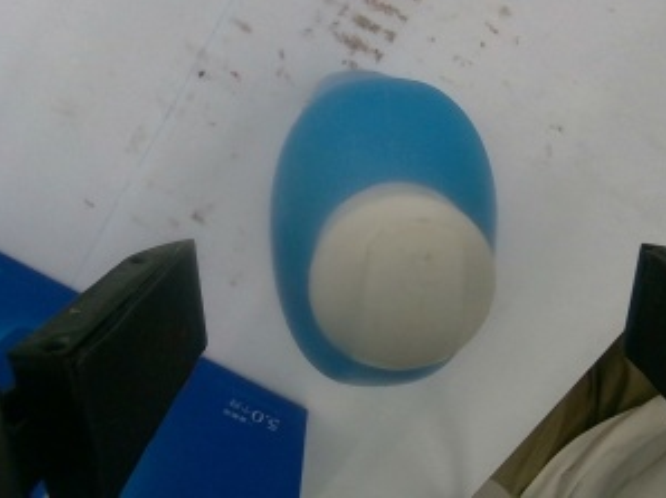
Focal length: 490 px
Query: I'm about to grab the cap at x=401, y=282. How wide is it, in centimeters?
Result: 3.2 cm
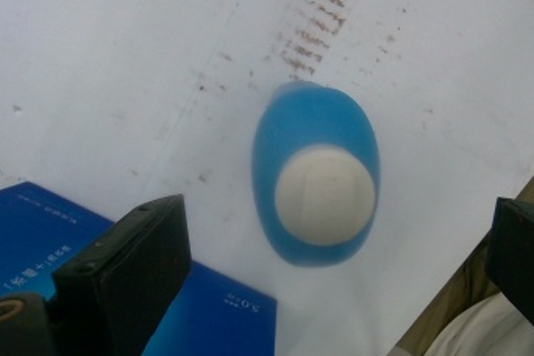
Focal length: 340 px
Query: I'm about to grab the white cap at x=325, y=194. How wide is it, in centimeters?
Result: 3.2 cm
